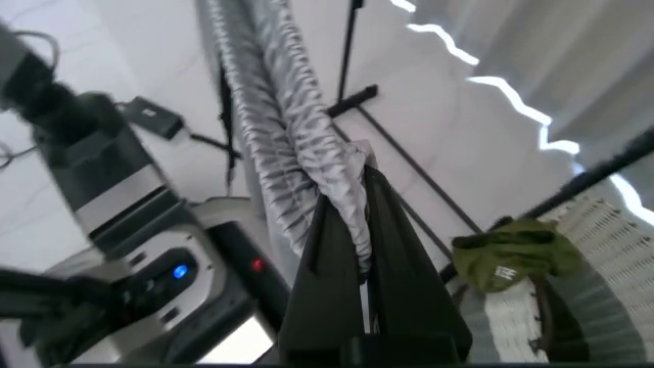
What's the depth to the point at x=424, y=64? Depth: 147 centimetres.
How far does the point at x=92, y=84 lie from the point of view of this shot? It's roughly 132 centimetres from the lens.
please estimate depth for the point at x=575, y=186 I'd estimate 66 centimetres.
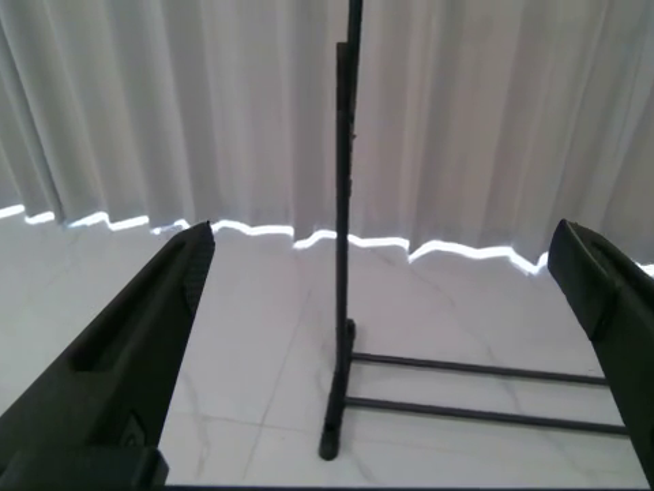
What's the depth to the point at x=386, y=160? Depth: 145 centimetres.
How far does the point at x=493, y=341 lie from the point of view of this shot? It's roughly 117 centimetres from the lens.
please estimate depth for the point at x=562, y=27 I'd estimate 116 centimetres.
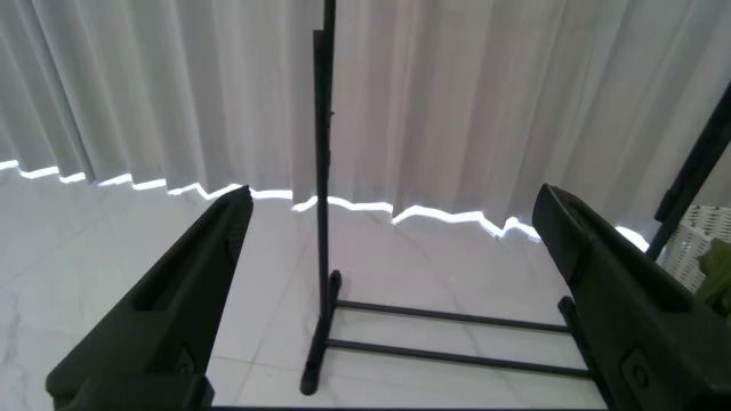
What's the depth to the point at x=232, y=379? Depth: 86 centimetres.
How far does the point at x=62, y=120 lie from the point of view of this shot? It's roughly 143 centimetres from the lens.
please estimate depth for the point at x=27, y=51 I'd estimate 132 centimetres.
